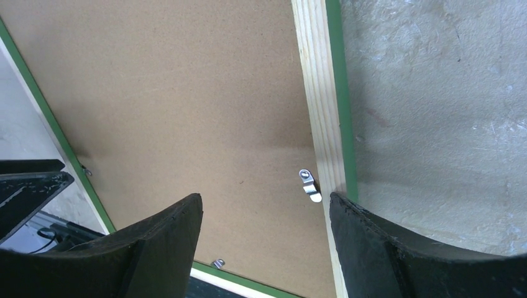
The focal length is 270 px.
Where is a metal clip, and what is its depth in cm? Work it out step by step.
Pixel: (310, 183)
Endpoints: (304, 168), (316, 202)
Span in pixels = √((316 - 304)² + (202 - 168)²) = 36 px
Actual span ≈ 2.4 cm
Depth = focal length × actual span / span in pixels = 270 × 2.4 / 36 = 18.0 cm
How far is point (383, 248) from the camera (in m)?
0.078
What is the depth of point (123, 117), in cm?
24.8
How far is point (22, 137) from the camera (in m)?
0.401
